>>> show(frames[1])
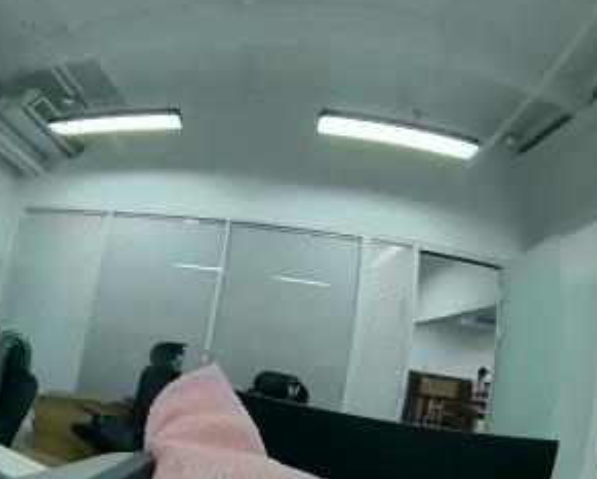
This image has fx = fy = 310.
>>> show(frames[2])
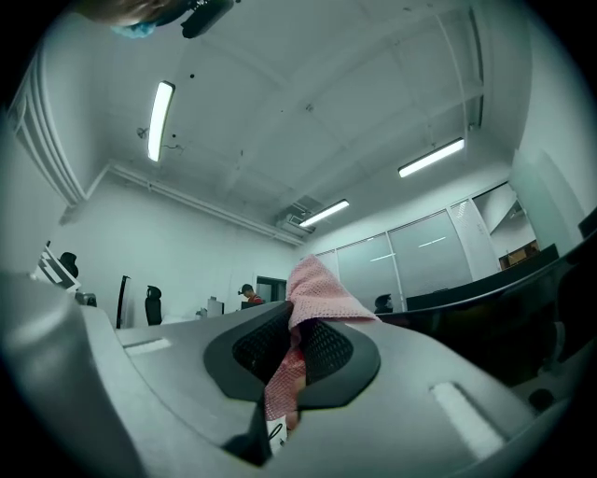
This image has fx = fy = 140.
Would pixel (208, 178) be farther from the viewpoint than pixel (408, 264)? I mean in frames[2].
Yes
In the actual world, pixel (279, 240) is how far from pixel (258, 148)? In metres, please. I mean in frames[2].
2.54 metres
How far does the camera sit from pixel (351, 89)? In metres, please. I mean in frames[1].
3.01 metres
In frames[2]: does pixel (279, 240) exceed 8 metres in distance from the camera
No
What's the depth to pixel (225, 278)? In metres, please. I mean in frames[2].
2.65 metres
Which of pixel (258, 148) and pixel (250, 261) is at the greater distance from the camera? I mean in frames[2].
Pixel (250, 261)
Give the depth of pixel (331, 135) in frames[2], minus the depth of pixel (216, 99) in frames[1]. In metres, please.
-1.08 metres
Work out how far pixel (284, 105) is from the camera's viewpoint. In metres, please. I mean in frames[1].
3.24 metres
